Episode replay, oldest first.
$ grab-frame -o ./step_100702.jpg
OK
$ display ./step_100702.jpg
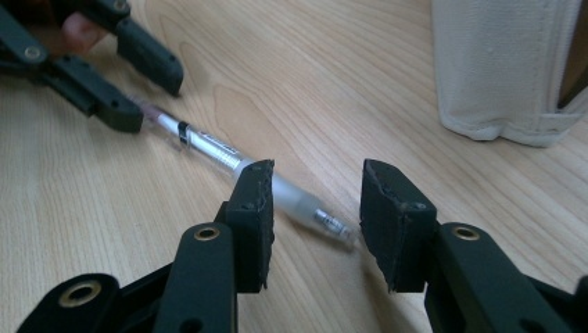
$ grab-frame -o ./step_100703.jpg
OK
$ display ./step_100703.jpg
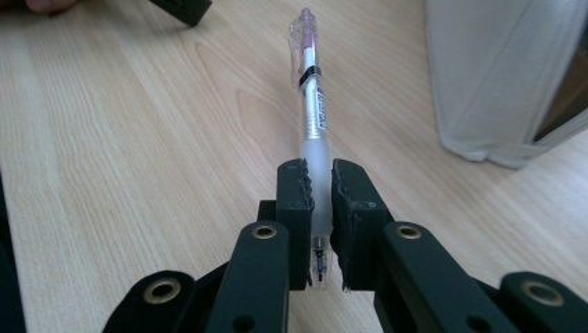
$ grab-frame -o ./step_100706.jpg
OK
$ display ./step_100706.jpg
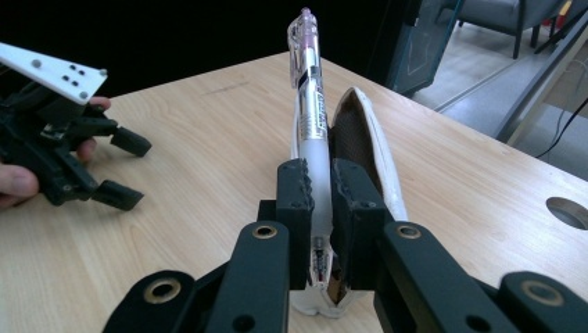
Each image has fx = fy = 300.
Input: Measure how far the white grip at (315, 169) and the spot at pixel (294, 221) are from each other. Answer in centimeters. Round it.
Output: 3 cm
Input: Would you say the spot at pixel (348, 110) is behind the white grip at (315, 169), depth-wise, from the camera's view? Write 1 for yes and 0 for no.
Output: 1
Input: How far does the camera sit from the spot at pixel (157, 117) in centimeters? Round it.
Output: 43 cm
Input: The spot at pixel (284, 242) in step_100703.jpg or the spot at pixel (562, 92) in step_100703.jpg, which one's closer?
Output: the spot at pixel (284, 242) in step_100703.jpg
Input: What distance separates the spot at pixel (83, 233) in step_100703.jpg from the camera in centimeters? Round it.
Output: 13 cm
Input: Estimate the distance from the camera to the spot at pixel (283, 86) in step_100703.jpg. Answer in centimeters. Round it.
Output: 19 cm
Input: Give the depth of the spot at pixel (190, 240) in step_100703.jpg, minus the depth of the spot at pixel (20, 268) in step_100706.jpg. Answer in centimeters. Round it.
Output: -12 cm
